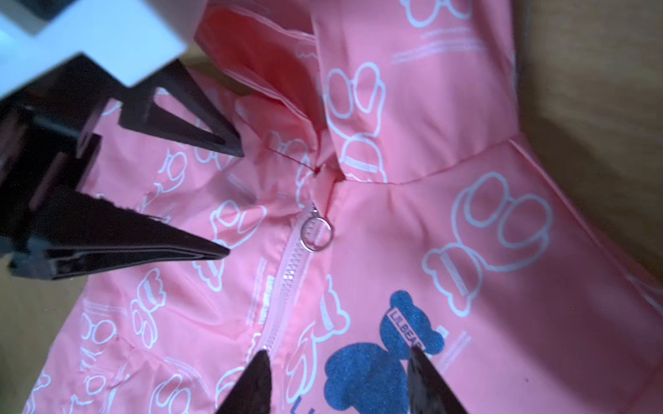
(1) The pale pink zipper teeth seen at (288,274) — depth in millimeters?
Solution: 183 millimetres
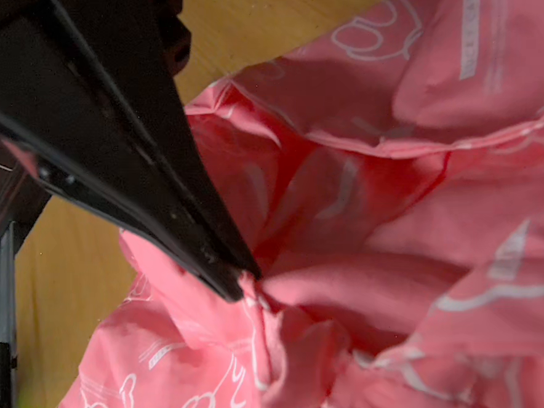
(2) The point at (490,12) — depth in millimeters?
Solution: 151 millimetres
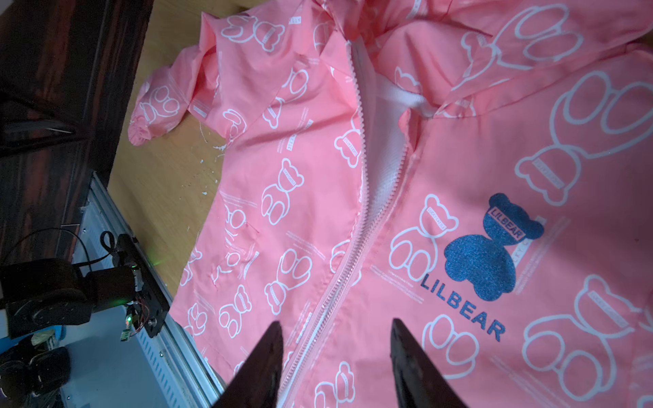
(3) The dark bear logo seen at (494,248) — depth in millimeters?
Solution: 163 millimetres
